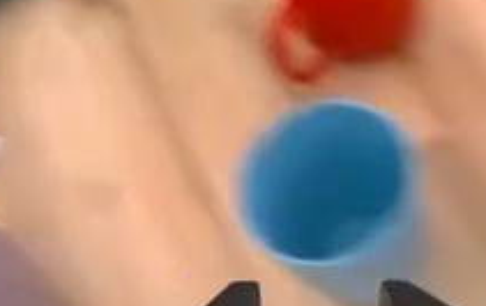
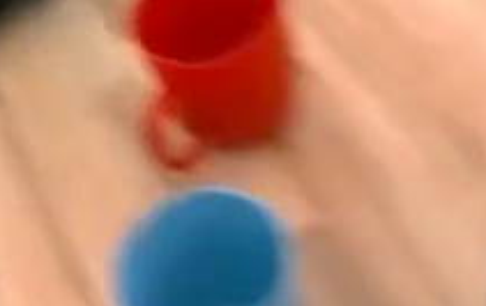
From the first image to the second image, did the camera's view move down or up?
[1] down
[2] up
[2]
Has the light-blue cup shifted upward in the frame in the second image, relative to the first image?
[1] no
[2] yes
[1]
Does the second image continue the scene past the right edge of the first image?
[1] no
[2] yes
[2]
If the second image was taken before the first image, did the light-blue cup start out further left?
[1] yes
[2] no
[1]
